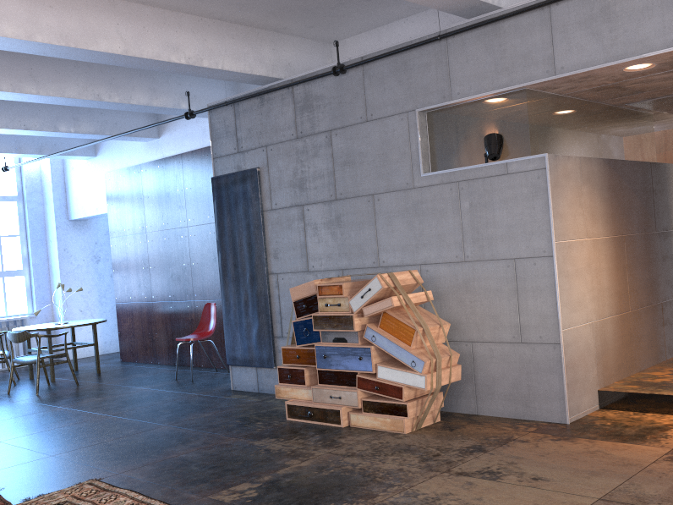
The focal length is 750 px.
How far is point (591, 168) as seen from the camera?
6.33 meters

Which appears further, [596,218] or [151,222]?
[151,222]

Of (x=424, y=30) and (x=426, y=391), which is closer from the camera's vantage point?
(x=426, y=391)

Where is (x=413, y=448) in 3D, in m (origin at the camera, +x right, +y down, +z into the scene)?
(0.57, 1.46, 5.54)

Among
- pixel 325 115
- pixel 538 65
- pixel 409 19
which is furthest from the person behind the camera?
pixel 409 19

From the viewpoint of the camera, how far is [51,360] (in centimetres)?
1106

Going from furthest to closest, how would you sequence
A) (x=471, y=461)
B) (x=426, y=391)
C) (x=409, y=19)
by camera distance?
(x=409, y=19) > (x=426, y=391) > (x=471, y=461)

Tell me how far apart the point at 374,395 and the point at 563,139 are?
2.76 m

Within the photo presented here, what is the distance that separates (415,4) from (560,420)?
4387mm

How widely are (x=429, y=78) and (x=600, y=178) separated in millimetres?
1746

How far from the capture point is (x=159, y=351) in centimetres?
1192

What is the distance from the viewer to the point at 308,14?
7.76m

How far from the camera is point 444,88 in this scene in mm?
6470

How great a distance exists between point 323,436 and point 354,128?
9.61 feet

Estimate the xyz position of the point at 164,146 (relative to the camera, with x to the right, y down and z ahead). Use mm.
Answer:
(-2587, -1594, 11520)

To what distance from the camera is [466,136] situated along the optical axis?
646cm

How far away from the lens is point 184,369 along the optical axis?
11.1 metres

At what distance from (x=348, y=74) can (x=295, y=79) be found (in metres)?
0.77

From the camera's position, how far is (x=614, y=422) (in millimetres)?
5698

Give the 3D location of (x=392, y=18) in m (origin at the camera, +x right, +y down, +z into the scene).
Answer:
(0.60, -2.52, 8.05)

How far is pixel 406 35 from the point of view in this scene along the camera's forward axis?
8.07m

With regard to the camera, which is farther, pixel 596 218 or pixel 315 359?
pixel 315 359

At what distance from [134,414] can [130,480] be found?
8.49ft
